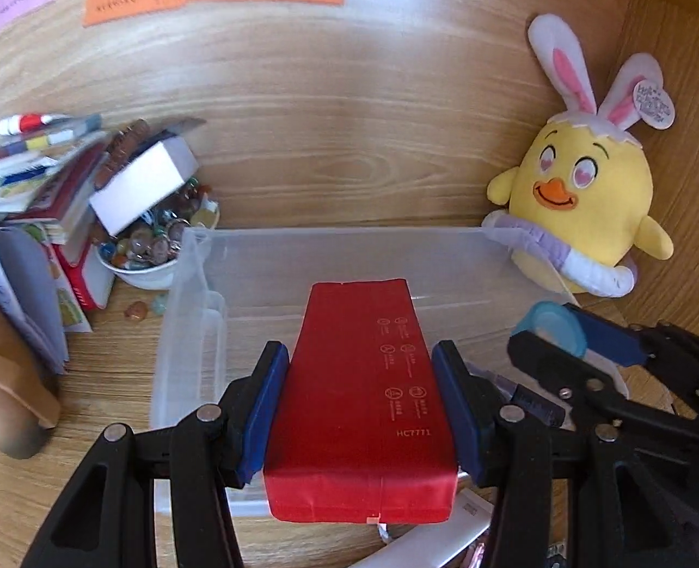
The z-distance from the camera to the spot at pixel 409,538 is 0.145 m.
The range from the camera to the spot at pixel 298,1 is 0.180 m.
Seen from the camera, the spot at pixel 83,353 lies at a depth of 0.199 m.
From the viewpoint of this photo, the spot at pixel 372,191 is 0.327 m away.
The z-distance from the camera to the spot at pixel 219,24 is 0.179 m.
